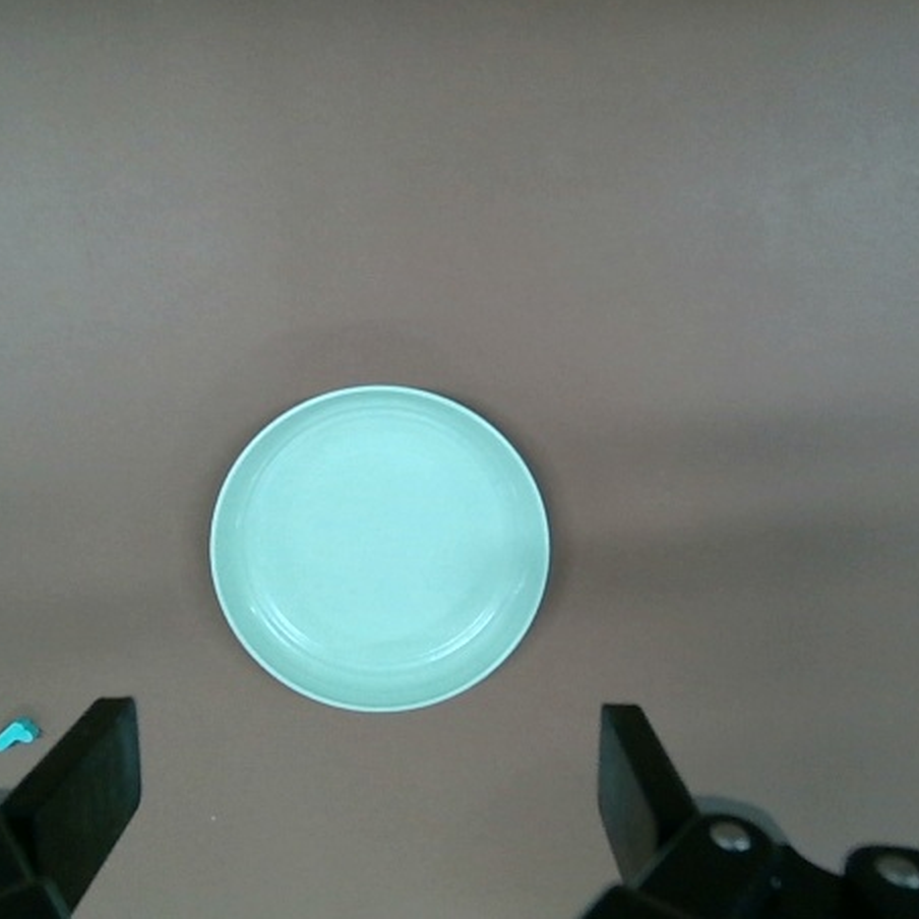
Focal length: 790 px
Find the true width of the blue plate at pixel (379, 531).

About 19.8 centimetres, judging by the image.

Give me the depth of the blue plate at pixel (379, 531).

About 48.0 centimetres from the camera.

